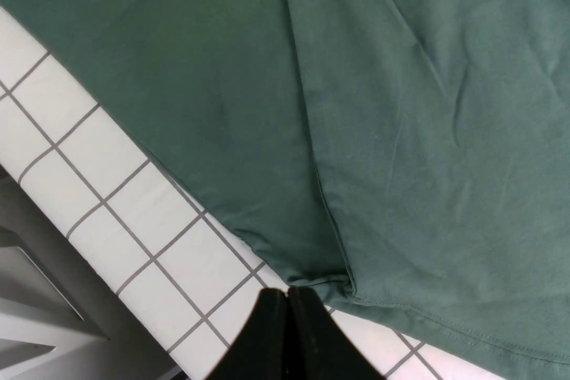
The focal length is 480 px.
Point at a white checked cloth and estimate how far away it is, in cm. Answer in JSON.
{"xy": [182, 271], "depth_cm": 30.1}
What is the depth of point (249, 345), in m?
0.087
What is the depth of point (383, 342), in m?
0.286
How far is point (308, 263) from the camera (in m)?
0.289
